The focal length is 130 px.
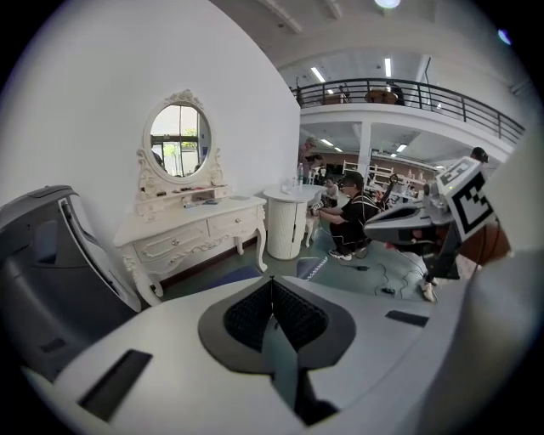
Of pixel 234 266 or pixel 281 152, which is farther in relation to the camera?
pixel 281 152

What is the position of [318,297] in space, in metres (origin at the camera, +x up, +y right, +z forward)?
(-0.056, 0.032, 0.075)

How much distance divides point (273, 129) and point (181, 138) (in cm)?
107.2

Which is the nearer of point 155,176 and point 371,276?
point 155,176

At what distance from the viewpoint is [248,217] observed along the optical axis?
0.922 metres

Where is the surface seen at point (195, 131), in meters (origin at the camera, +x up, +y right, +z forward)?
(0.661, -0.588, 0.806)

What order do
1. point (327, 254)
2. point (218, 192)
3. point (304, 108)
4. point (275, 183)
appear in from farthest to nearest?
point (304, 108)
point (275, 183)
point (327, 254)
point (218, 192)

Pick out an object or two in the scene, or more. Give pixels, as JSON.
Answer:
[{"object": "railed balcony", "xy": [409, 89]}]

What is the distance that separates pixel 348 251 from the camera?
4.521ft

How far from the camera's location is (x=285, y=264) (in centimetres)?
137.0

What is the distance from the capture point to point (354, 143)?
183.55 inches

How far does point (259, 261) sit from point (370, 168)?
3673mm

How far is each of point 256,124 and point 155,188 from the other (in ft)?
3.723

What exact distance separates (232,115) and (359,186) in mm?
1402

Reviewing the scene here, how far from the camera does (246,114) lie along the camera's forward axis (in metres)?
1.060

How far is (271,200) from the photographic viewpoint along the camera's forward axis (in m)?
1.273

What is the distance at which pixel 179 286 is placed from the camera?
95.6cm

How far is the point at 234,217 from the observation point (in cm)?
82.4
